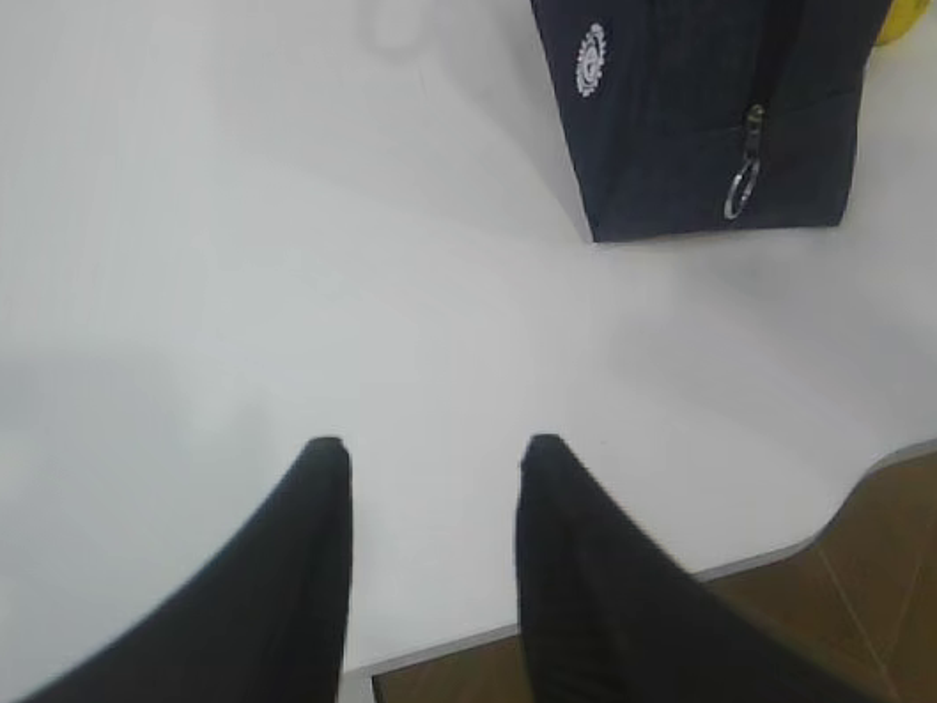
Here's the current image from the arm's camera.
To push the lunch bag at column 709, row 6 aside, should the gripper travel along the right or left part of the frame? Answer: Right
Someone sees this photo directly on a screen. Which half, right or left, should they look at to find the part of the lunch bag at column 709, row 6? Answer: Right
